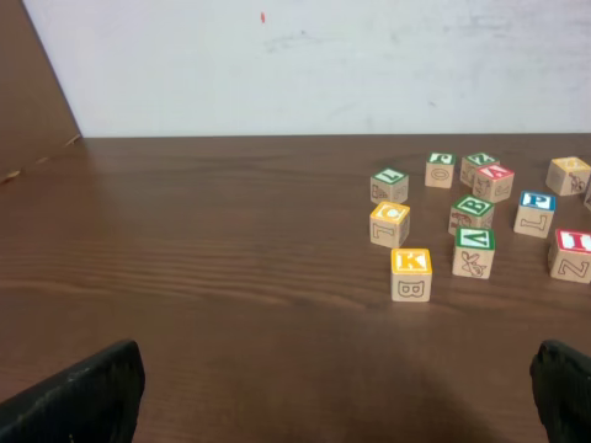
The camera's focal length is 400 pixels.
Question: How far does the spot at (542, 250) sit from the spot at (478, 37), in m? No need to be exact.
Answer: They're about 0.31 meters apart.

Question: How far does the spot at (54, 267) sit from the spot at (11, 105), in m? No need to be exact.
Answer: They're about 0.33 meters apart.

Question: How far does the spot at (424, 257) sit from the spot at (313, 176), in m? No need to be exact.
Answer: They're about 0.23 meters apart.

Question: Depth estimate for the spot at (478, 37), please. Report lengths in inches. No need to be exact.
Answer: Around 19 inches.

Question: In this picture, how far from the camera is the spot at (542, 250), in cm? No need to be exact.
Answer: That's 34 centimeters.

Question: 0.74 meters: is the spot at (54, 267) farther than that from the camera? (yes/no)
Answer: no

